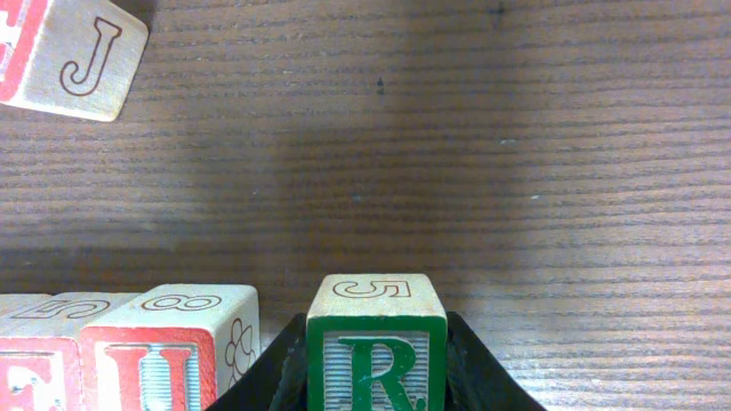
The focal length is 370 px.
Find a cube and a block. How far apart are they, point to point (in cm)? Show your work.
Cube: at (72, 40), depth ≈ 8.1 cm
Block: at (377, 317), depth ≈ 7.5 cm
Offset across the image ≈ 9.0 cm
Depth offset = 8.1 − 7.5 = 0.6 cm
Total distance = √(offset across the image² + depth offset²) = √(9.0² + 0.6²) = 9.0 cm
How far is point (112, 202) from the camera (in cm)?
10.8
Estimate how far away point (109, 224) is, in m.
0.108
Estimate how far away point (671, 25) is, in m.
0.099
